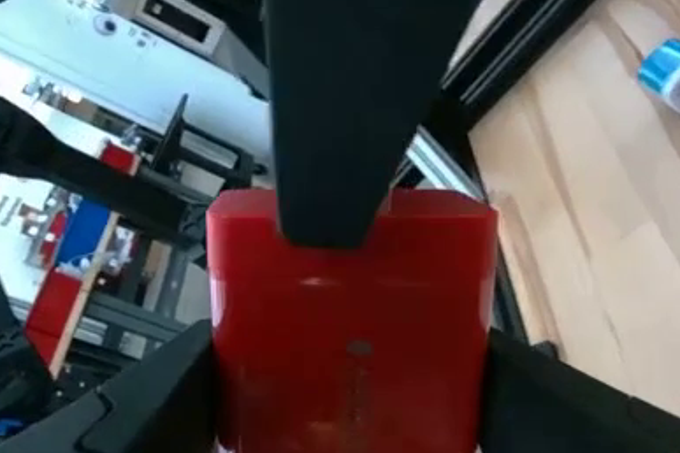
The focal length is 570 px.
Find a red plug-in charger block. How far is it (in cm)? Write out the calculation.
Location: (350, 327)
Opposite edges: (217, 356), (484, 356)
Size in pixels = 484 - 217 = 267 px
True size ≈ 4.2 cm
Depth = focal length · true size / size in pixels = 570 · 4.2 / 267 = 9.0 cm
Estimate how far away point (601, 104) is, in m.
0.388
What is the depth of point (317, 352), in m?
0.090
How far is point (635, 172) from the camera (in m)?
0.340
